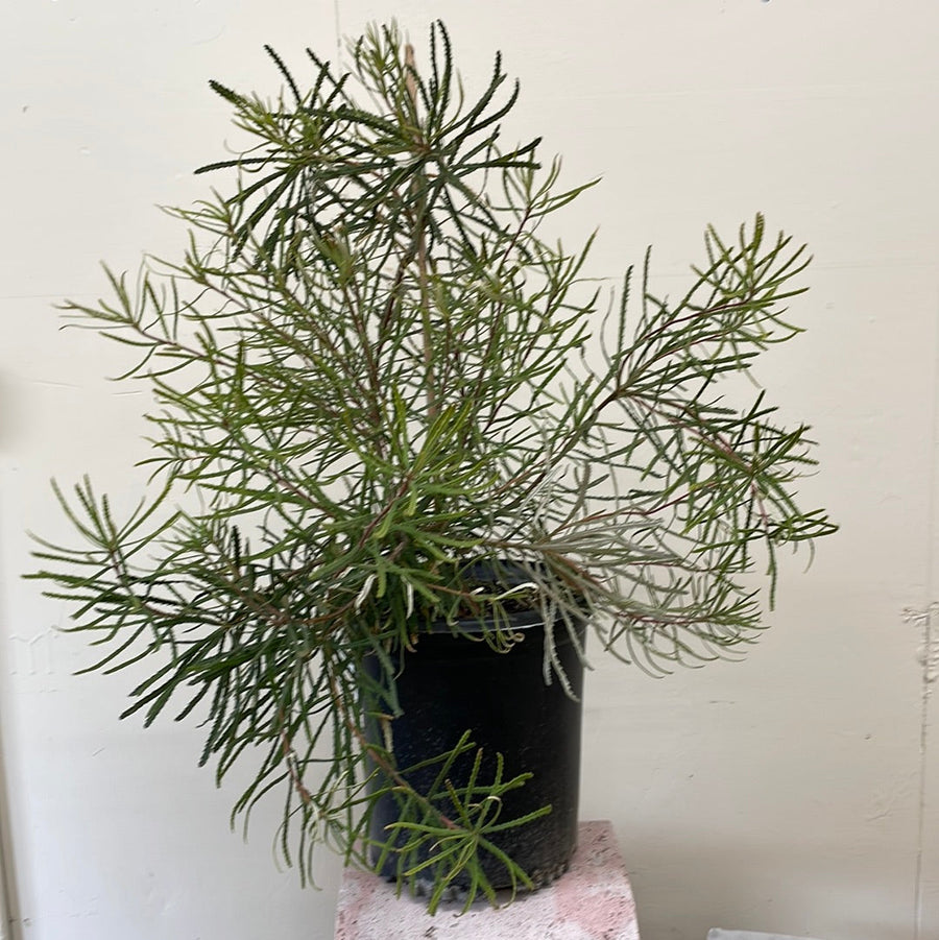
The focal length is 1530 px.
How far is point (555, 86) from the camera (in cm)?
144.1
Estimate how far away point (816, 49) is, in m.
1.438
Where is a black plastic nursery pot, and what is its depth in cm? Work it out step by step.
Position in the image: (495, 727)
Endpoints: (463, 623), (534, 886)
Span in the image = √((534 - 463)² + (886 - 623)²) = 272 px
Real span ≈ 19.0 cm
Depth = focal length · real span / span in the image = 1530 · 19.0 / 272 = 106.9 cm
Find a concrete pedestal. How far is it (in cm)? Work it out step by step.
Position in the image: (521, 919)
Endpoints: (337, 921), (631, 892)
Span in the image = √((631 - 337)² + (921 - 892)²) = 295 px
Real span ≈ 21.3 cm
Depth = focal length · real span / span in the image = 1530 · 21.3 / 295 = 110.5 cm
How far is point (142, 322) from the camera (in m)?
1.444
